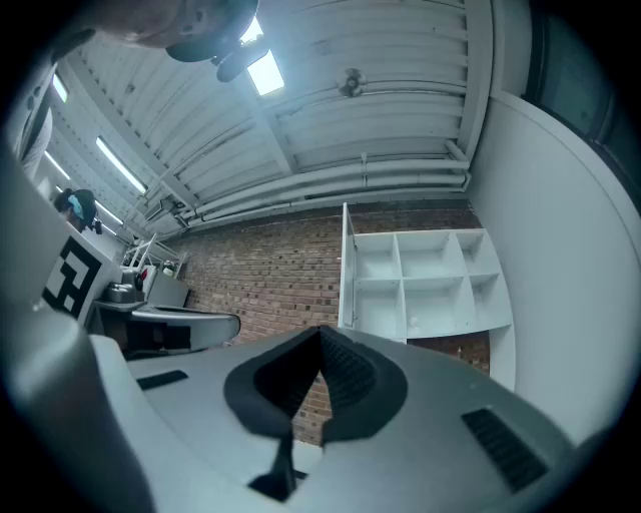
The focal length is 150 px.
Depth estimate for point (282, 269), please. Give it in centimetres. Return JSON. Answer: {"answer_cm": 139}
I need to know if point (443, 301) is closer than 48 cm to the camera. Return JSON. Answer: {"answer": false}
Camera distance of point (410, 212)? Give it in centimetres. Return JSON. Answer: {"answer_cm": 134}
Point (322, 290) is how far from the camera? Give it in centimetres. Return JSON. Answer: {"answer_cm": 120}
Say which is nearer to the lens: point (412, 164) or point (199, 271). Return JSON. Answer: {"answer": "point (412, 164)"}
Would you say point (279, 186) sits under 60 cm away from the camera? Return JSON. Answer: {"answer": false}
